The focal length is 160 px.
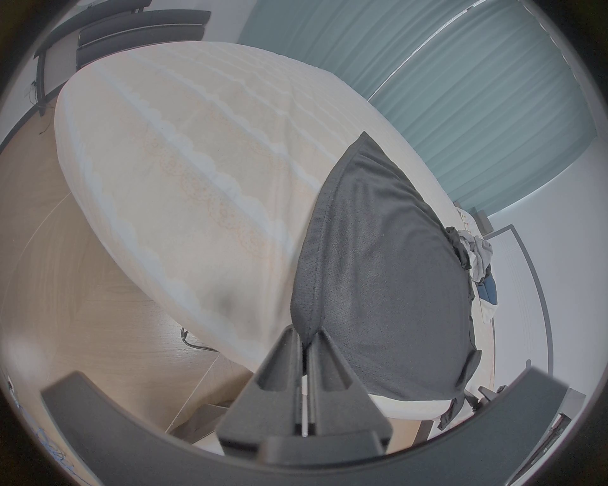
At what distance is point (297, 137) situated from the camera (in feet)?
0.620

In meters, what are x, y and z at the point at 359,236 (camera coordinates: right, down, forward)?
(0.059, -0.007, 0.167)

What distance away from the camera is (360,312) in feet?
0.428

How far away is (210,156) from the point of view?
0.372ft

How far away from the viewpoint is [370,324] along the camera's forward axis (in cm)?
13.1

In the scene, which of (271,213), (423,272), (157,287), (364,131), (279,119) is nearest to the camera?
(157,287)

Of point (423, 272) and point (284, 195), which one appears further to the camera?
point (423, 272)

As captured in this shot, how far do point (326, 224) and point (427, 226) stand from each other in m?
0.284

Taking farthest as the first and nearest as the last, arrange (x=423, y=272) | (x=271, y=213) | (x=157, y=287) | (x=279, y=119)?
(x=423, y=272) > (x=279, y=119) > (x=271, y=213) > (x=157, y=287)

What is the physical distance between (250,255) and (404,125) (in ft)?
5.153

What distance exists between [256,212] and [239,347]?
0.308 feet

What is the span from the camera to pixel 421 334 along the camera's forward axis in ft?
0.525

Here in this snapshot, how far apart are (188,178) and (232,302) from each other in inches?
3.62

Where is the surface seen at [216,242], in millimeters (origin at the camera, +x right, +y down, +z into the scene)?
(-55, -1, 96)

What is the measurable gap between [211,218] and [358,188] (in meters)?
0.180

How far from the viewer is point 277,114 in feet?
0.622

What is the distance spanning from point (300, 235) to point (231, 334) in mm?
87

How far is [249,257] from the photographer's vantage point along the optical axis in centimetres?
10.4

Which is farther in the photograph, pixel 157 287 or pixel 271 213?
pixel 271 213

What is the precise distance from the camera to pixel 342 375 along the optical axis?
0.051m

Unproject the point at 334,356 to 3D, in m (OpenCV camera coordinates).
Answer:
(0.014, 0.048, 0.061)

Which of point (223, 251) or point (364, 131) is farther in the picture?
point (364, 131)

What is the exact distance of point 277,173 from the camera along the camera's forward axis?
0.144 m
